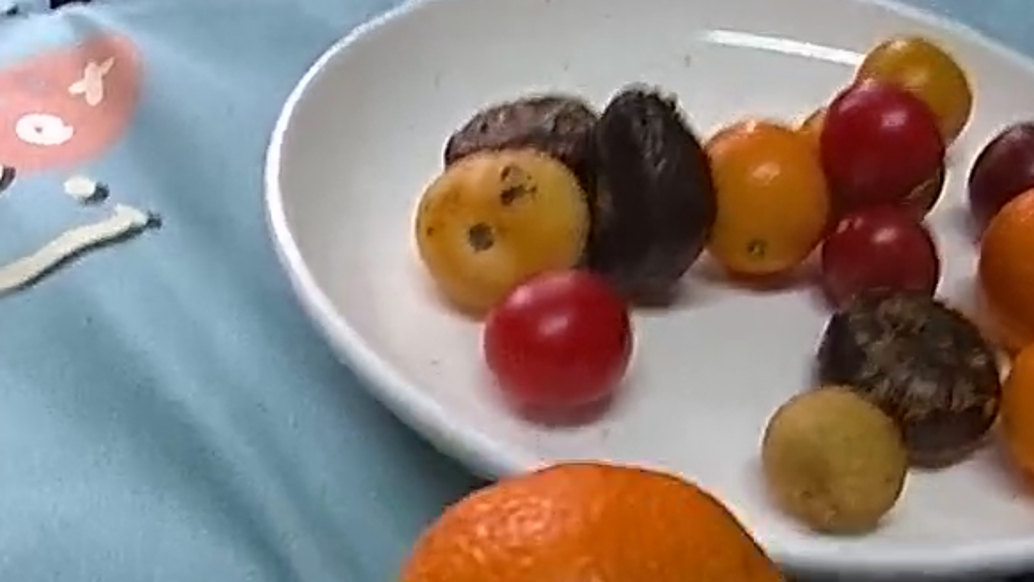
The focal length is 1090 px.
Suppose a calibration error shifted a marker from the red tomato at (559, 334) to the dark brown oval fruit at (903, 350). In which direction is the shift, right or left?
[a] right
[b] left
[a] right
Suppose a hand passes sideways just in front of the lens, blocking the red tomato at (559, 334) later than the dark brown oval fruit at (903, 350). From which side, right or left, did it enter?
[a] right
[b] left
[a] right
